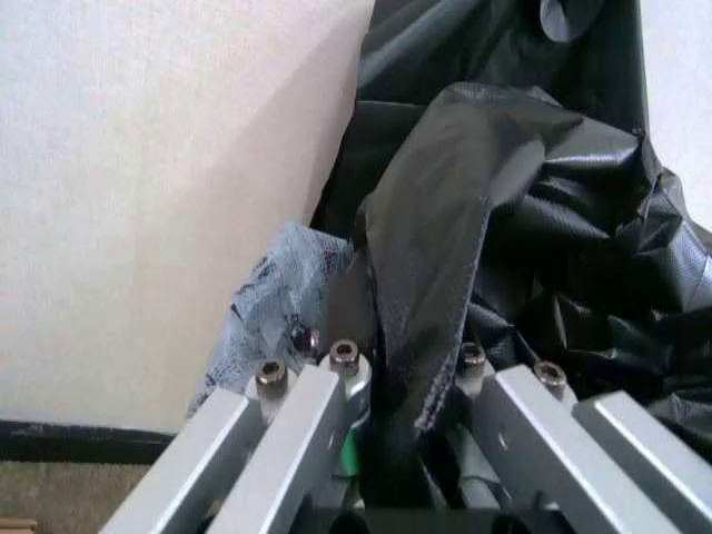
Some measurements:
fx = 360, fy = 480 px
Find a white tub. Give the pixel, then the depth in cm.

I can't tell, because I don't see any white tub.

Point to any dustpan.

I can't spot any dustpan.

Okay, pixel 159,234 versus pixel 621,463: which one's closer to the camera?

Pixel 621,463

Estimate the real-world distance between pixel 438,248 and pixel 68,426.

~49.7 cm

